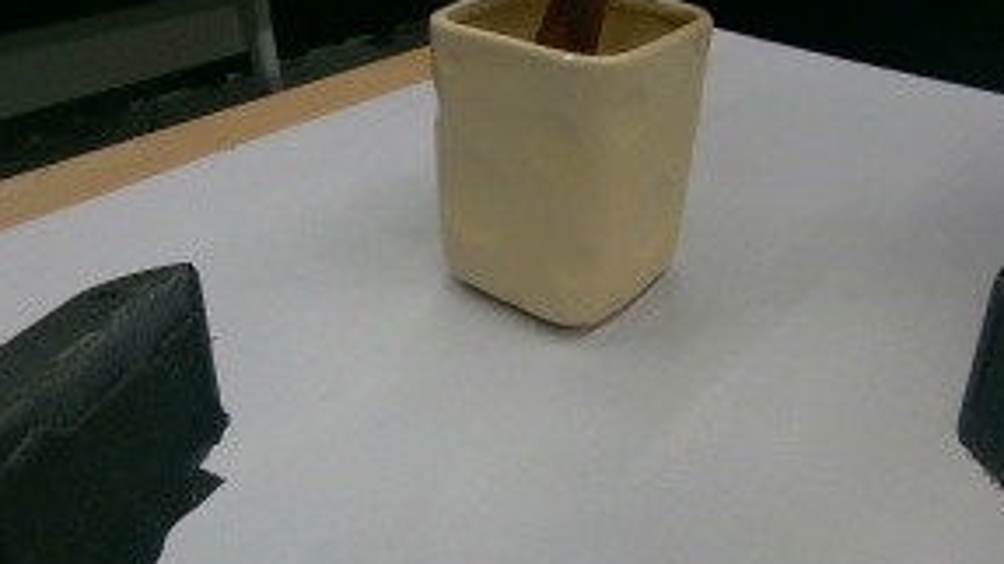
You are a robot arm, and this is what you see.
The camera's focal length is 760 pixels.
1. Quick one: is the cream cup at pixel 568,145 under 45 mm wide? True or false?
false
